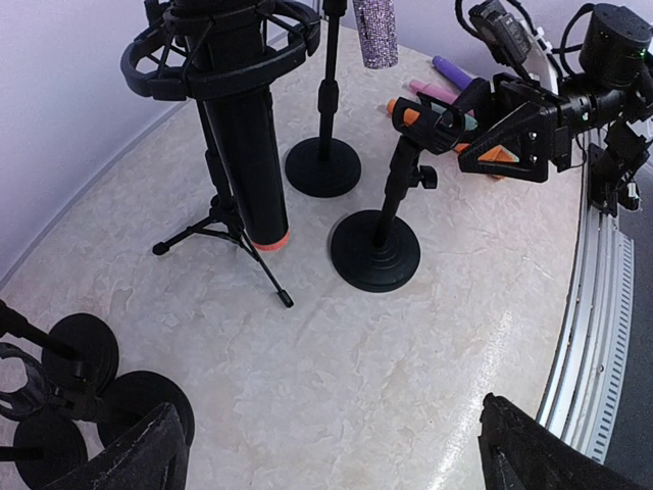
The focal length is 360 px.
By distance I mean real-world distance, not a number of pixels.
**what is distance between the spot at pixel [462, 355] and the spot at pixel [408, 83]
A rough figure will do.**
0.53 m

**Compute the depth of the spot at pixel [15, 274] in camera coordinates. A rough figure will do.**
0.40 m

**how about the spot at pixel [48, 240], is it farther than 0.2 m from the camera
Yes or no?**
yes

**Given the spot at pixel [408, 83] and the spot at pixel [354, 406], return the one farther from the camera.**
the spot at pixel [408, 83]

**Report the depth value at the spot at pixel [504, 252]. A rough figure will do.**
0.47 m

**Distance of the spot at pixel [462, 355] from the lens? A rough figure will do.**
0.39 m

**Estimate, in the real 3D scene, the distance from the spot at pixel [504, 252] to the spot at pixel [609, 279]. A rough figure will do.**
0.21 m

